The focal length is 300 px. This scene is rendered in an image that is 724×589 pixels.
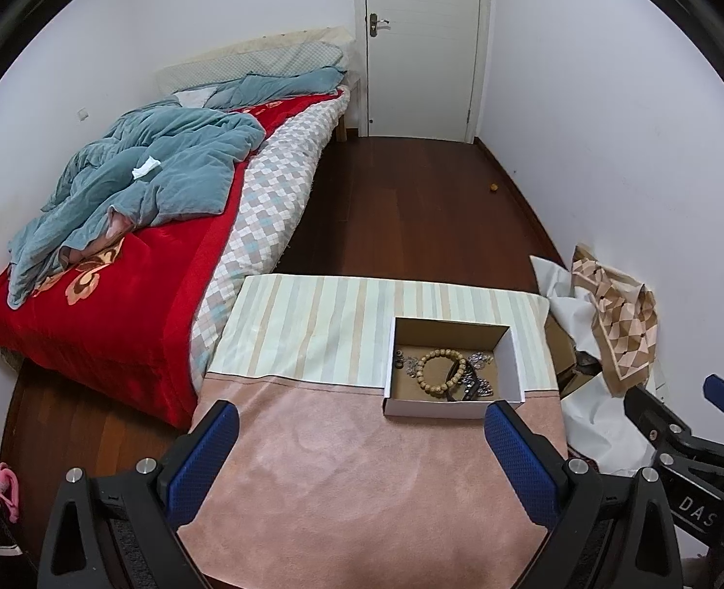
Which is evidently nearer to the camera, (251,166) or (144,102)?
(251,166)

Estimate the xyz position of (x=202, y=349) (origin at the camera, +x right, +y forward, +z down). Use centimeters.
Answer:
(-26.1, 43.4, 8.6)

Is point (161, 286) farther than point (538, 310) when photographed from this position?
No

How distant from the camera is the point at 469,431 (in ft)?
1.194

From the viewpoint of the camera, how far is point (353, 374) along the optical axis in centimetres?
42.6

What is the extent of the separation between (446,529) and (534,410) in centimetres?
21.9

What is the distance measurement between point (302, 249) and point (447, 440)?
1.052 meters

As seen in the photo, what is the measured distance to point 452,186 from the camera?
64.39 inches

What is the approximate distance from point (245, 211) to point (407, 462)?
62.1cm

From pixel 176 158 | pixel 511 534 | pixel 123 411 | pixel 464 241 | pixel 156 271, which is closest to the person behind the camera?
pixel 511 534

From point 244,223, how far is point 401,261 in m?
0.726

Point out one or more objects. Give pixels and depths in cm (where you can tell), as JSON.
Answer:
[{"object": "bed", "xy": [129, 256], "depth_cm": 53.2}, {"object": "white cardboard box", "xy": [435, 407], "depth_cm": 34.2}, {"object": "wooden bead bracelet", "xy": [443, 374]}]

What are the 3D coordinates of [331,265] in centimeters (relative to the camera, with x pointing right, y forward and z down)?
(-12.2, 119.8, -11.5)

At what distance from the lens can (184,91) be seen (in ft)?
5.102

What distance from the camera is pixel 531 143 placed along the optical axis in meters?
1.281

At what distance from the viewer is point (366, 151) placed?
1.940 m

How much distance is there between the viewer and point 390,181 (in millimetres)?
1649

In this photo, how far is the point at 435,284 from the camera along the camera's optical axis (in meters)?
0.536
